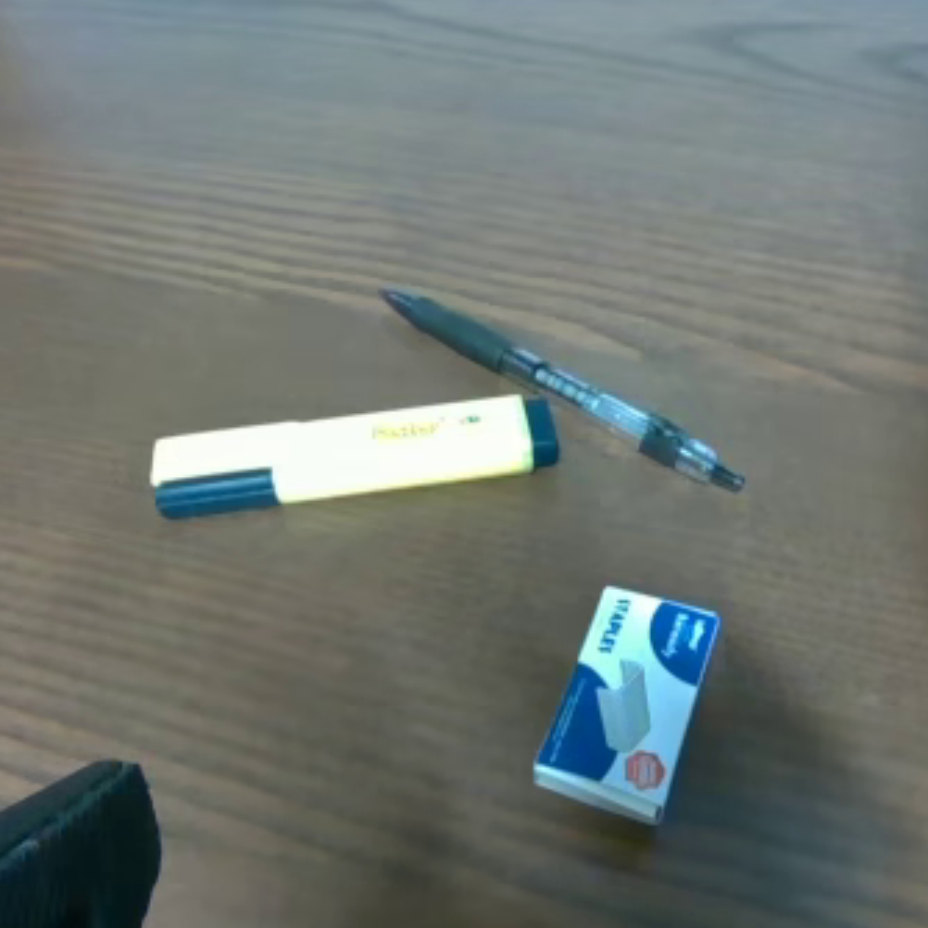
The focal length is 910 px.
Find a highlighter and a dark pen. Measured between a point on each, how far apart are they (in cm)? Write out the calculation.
Highlighter: pixel (440, 443), depth: about 26.6 cm
Dark pen: pixel (662, 440), depth: about 27.9 cm
Gap in the image plane: about 6.7 cm
Depth gap = 27.9 - 26.6 = 1.3 cm
Distance = sqrt(gap in the image plane^2 + depth gap^2) = sqrt(6.7^2 + 1.3^2) = 6.8 cm
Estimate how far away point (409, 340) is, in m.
0.31
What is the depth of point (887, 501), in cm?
27.4
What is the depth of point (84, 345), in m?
0.31
